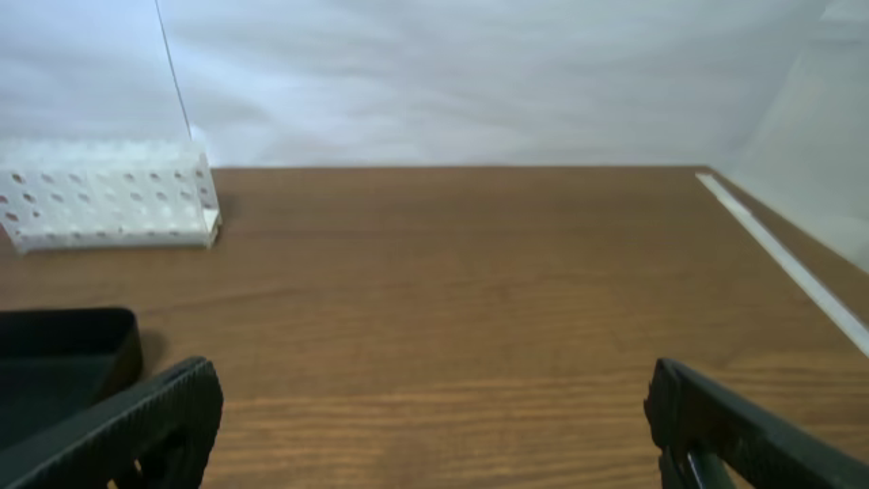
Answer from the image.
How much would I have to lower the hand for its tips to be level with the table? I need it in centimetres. The tips are 19.6 centimetres up.
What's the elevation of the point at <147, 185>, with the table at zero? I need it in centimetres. Its height is 6.9 centimetres.
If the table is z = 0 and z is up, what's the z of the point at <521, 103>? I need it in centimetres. It's 9.3 centimetres up.
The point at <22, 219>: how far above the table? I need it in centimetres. It's 3.5 centimetres up.
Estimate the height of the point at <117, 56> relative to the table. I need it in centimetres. Its height is 14.0 centimetres.
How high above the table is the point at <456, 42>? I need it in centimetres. It's 16.8 centimetres up.
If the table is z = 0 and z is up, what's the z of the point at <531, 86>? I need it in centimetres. It's 11.7 centimetres up.
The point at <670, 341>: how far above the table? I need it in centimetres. It's 0.0 centimetres up.
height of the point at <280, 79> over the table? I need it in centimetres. It's 11.7 centimetres up.
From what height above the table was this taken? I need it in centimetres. It's 27.6 centimetres up.
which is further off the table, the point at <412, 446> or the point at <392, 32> The point at <392, 32> is higher.
